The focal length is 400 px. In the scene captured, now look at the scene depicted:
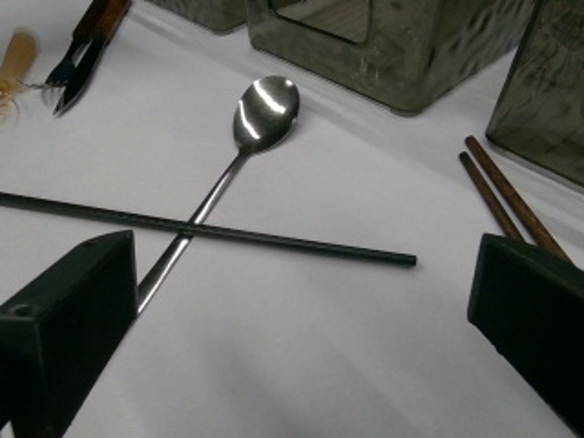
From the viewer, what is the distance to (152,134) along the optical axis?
0.237m

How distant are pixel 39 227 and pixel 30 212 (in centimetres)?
1.5

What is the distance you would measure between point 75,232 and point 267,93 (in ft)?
0.409

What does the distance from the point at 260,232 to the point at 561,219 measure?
12.8 centimetres

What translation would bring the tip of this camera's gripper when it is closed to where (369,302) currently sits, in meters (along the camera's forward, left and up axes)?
(0.041, -0.029, -0.025)

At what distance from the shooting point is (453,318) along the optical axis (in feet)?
0.481

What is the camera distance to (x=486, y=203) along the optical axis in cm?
18.2

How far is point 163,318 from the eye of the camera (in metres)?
0.154

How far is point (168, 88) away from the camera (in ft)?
0.891

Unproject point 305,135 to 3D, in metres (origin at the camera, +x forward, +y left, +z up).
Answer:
(0.224, -0.007, 0.046)

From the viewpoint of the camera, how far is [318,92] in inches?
9.91

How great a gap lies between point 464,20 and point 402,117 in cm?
5.5

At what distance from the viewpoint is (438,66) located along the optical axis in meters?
0.216

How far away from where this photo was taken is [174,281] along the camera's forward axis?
165 millimetres

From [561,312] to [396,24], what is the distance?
6.83 inches

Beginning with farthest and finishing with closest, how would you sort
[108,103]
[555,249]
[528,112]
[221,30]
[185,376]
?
[221,30] → [108,103] → [528,112] → [555,249] → [185,376]

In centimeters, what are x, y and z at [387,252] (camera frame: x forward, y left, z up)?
(16.4, -3.8, -1.4)

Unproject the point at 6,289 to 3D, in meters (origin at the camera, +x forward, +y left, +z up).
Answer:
(0.167, 0.128, -0.031)

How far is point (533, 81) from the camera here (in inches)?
6.90

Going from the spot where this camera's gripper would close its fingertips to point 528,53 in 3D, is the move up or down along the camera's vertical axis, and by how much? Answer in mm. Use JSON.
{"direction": "up", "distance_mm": 75}

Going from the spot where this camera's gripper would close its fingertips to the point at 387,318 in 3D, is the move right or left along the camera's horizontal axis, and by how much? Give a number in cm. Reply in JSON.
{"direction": "right", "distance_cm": 3.5}

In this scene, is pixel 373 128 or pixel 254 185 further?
pixel 373 128

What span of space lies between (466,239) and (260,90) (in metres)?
0.133

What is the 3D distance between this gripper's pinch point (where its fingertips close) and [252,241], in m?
0.066

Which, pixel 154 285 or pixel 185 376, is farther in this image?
pixel 154 285

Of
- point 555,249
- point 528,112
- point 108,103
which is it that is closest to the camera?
point 555,249
